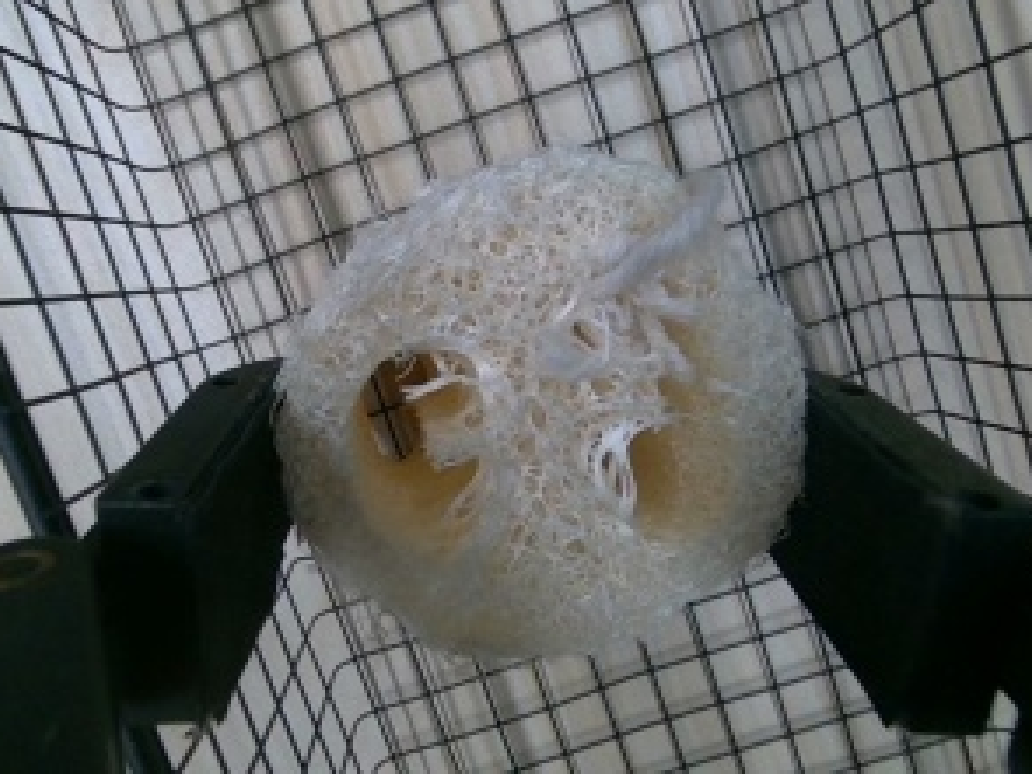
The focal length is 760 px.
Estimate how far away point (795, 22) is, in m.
0.16
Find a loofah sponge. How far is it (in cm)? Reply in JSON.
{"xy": [547, 390], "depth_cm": 8.0}
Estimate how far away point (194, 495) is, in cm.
6.8
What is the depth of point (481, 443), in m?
0.08
